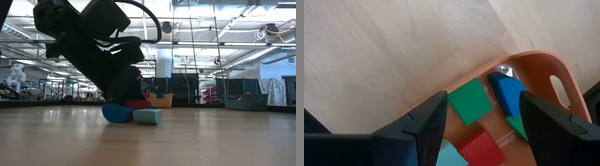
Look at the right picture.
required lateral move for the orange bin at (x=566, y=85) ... right
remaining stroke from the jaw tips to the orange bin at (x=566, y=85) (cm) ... 3.0
